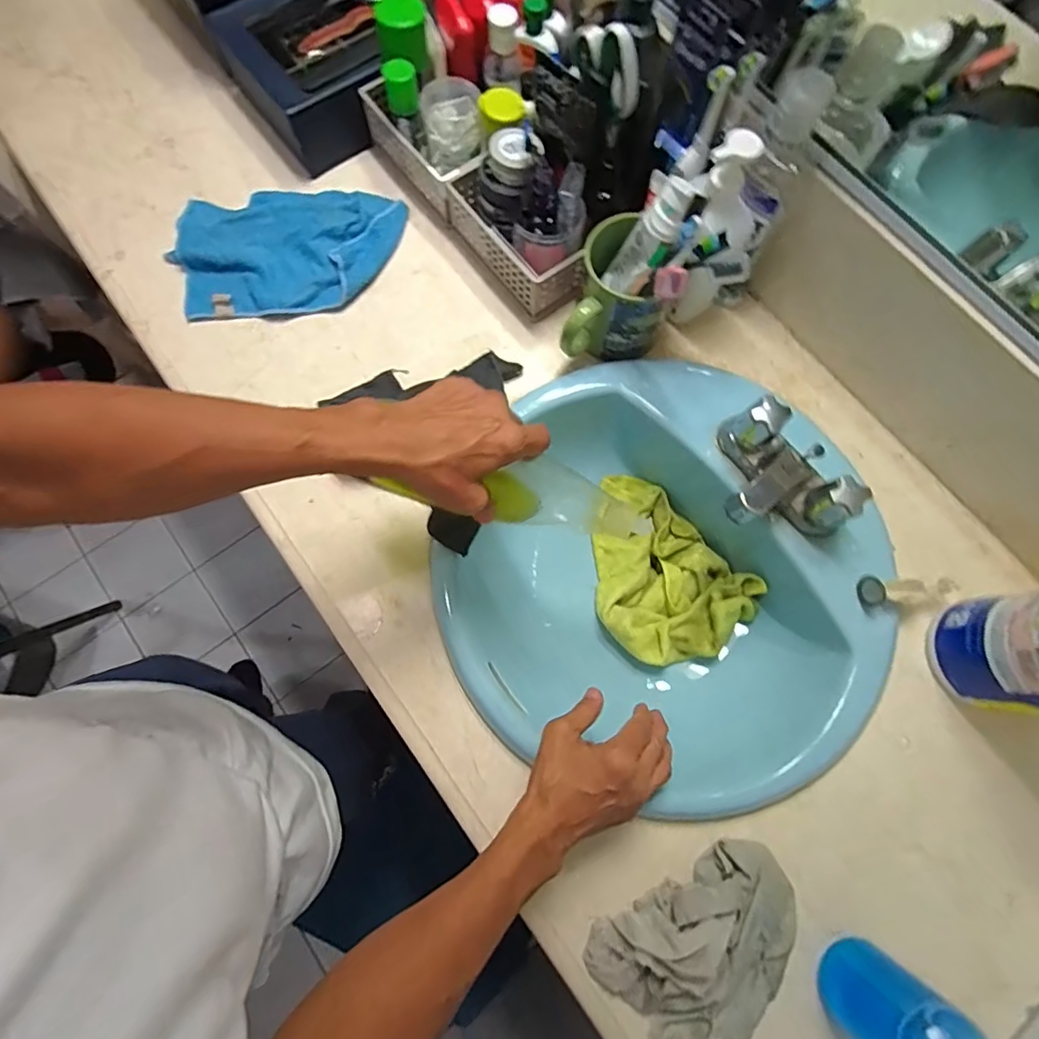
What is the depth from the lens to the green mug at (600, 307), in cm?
56.3
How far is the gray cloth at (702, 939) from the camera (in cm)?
44.5
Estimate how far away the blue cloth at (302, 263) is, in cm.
62.6
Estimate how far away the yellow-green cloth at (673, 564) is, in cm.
62.7
